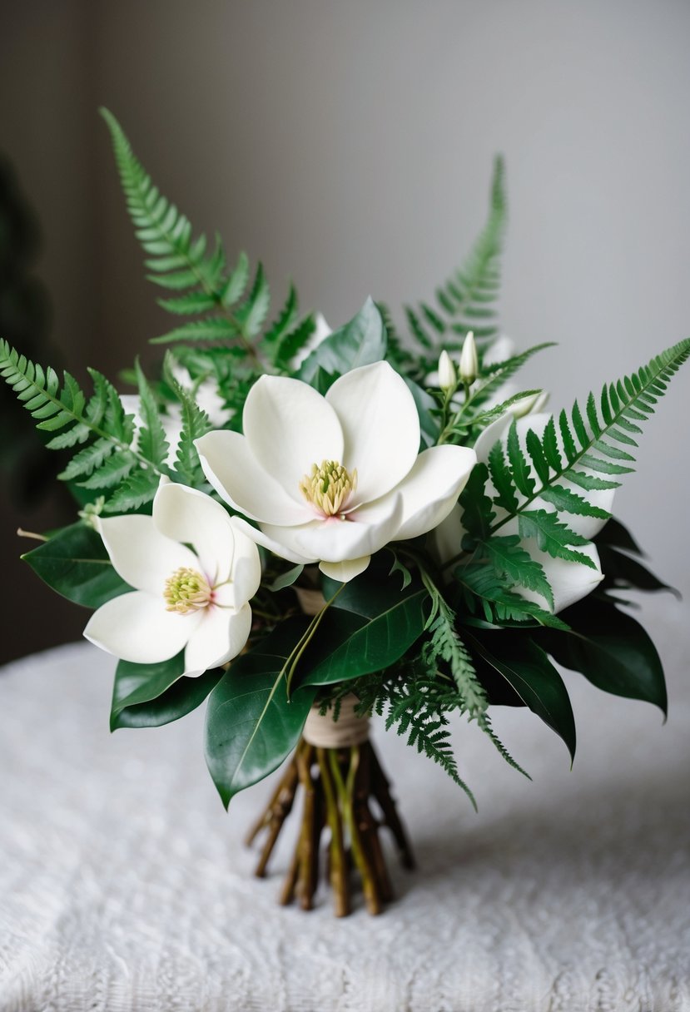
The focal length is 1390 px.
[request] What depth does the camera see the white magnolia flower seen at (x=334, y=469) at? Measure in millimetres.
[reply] It's 629 mm away.
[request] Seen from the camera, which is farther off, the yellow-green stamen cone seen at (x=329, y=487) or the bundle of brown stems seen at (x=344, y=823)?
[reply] The bundle of brown stems is deeper.
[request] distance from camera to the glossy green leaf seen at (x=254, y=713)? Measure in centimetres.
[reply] It's about 61.5 cm away.
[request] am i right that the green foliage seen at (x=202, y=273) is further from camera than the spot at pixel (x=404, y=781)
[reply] Nope
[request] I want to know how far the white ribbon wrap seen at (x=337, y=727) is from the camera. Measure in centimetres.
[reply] Roughly 72.8 cm.
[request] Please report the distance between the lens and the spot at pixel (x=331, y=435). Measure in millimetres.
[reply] 640 mm or so.
